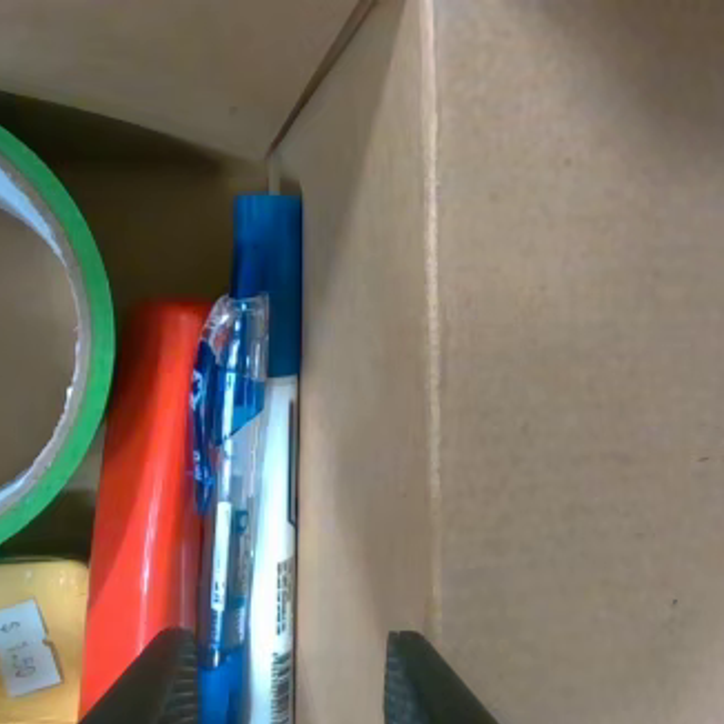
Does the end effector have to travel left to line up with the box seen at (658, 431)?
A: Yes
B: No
B
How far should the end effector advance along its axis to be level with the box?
2.1 cm
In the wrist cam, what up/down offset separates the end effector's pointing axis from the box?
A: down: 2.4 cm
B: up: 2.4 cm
B
